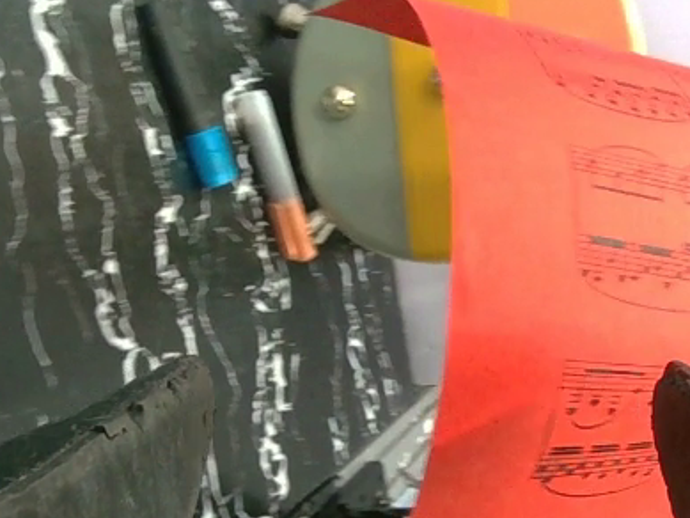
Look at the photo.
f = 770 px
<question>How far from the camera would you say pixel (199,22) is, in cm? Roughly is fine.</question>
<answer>49</answer>
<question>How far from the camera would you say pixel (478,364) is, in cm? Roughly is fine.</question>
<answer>14</answer>
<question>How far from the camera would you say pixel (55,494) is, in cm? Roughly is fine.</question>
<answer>9</answer>
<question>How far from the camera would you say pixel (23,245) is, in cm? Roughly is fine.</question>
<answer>34</answer>
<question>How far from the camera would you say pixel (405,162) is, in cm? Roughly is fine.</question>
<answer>51</answer>
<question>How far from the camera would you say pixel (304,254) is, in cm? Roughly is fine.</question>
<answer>54</answer>
